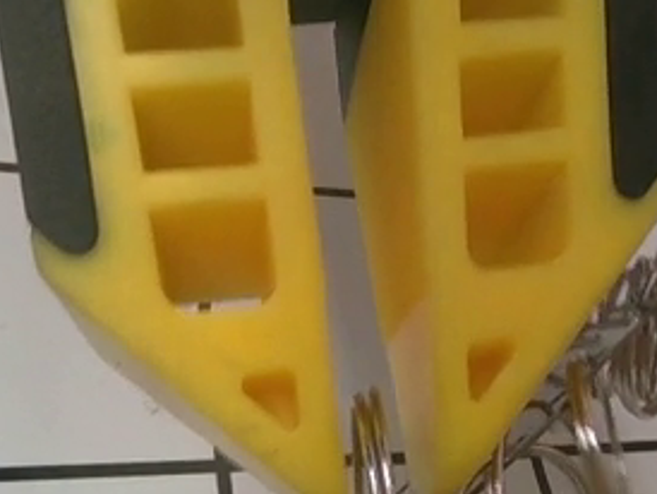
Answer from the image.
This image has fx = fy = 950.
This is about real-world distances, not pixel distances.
Length of the straight line joining the spot at 514,34 and the spot at 157,65?
Answer:
I get 3.4 cm.
How far does the camera sit from the spot at 157,65?
Answer:
Somewhere near 8.6 cm.
Looking at this photo, would you say the spot at 17,466 is nearer to the camera than the spot at 492,305?
Answer:
No.
Which has the lower depth value, the spot at 116,8 or the spot at 380,360?
Answer:
The spot at 116,8 is nearer the lens.
what is distance of the spot at 514,34 to the camera
Answer:
That's 9.0 cm.
How far does the spot at 507,262 lie from the point of view of this shot?
Answer:
It's about 10.0 cm away.
